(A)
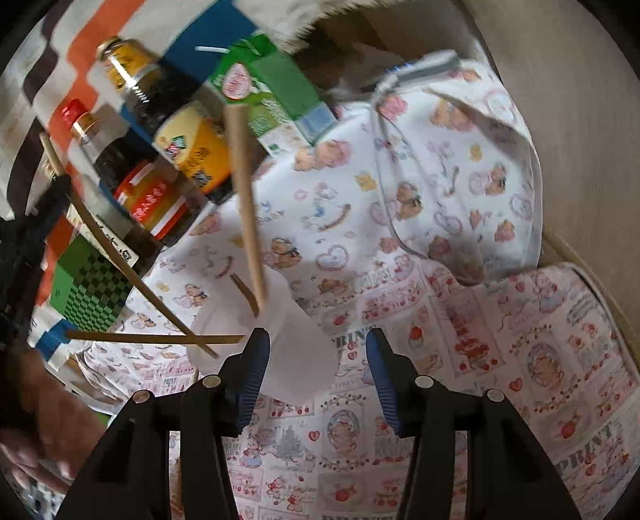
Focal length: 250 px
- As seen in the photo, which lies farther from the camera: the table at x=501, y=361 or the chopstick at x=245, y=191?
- The table
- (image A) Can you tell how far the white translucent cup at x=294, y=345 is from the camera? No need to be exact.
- 166 millimeters
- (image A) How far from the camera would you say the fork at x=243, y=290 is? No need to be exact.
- 205 millimeters
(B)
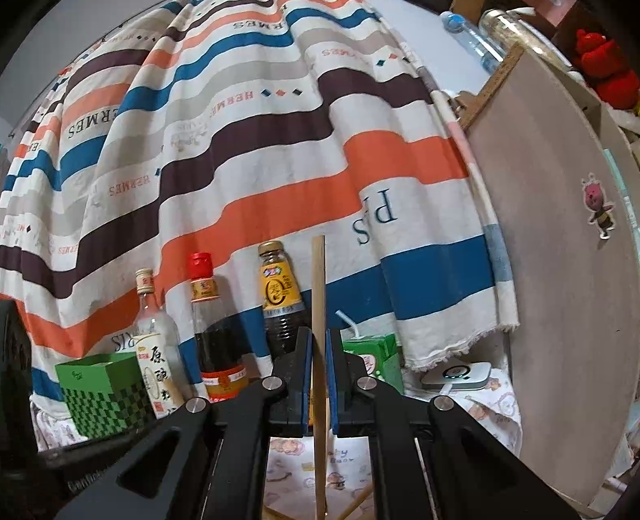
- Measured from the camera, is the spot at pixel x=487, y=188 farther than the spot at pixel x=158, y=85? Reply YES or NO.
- NO
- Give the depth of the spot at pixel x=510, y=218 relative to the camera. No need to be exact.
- 218 millimeters
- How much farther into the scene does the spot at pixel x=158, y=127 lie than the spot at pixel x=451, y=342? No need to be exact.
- 161 millimeters
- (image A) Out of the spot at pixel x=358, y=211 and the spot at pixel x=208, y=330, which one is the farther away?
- The spot at pixel x=358, y=211
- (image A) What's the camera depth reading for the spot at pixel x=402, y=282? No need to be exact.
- 232 millimeters
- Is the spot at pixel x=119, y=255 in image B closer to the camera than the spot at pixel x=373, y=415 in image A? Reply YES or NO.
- NO
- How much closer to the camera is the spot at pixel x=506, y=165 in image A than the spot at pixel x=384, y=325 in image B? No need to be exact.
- 128 millimeters
